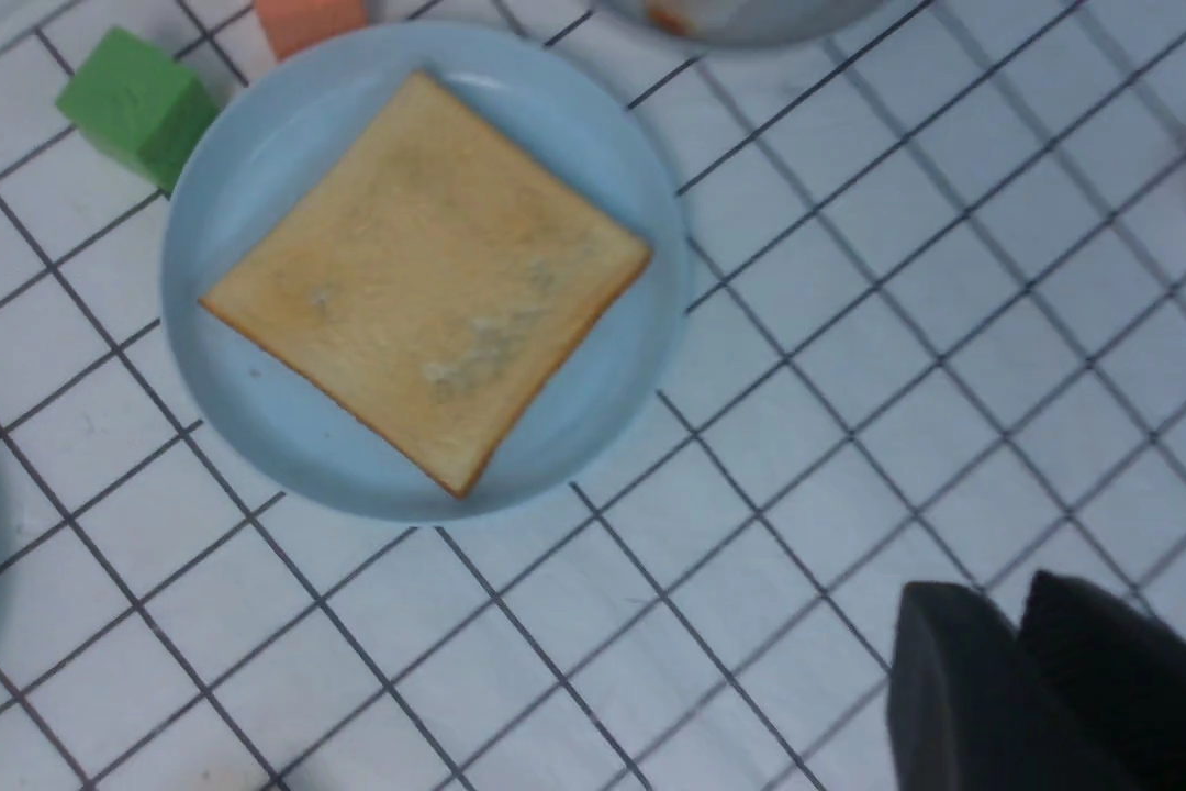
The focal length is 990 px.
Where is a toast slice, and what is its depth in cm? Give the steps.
Pixel: (433, 278)
Edge pixels: (333, 399), (524, 152)
Size in pixels = sqrt((524 - 333)^2 + (399 - 152)^2) = 312 px
True size: about 11.7 cm
Depth = focal length * true size / size in pixels = 990 * 11.7 / 312 = 37.1 cm
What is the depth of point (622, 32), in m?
0.41
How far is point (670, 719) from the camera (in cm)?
36.8
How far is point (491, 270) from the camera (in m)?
0.35
